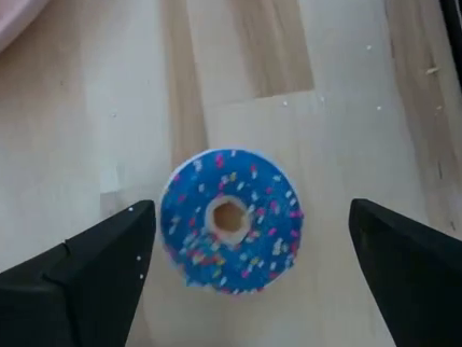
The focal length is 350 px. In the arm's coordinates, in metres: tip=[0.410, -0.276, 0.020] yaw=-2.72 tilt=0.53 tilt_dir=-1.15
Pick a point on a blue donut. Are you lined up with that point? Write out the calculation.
Blue donut: at (231, 218)
Spot straight below the gripper: (255, 218)
Error right in the image ≈ -0.008 m
Error up in the image ≈ 0.000 m
Image right, in the arm's axes = (cos(yaw), sin(yaw)) = (cos(-2.72), sin(-2.72)) = (-0.912, -0.409)
Image up, in the arm's axes = (-sin(yaw), cos(yaw)) = (0.409, -0.912)
Move = error right × image right + error up × image up = -0.008 × (-0.912, -0.409) + 0.000 × (0.409, -0.912) = (0.007, 0.003) m
Goal = tip + move = (0.410, -0.276) + (0.007, 0.003) = (0.417, -0.273) m
Length of the move = √(0.007² + 0.003²) = 0.008 m
Lined up (within 0.02 m)? 0.008 < 0.02, so yes
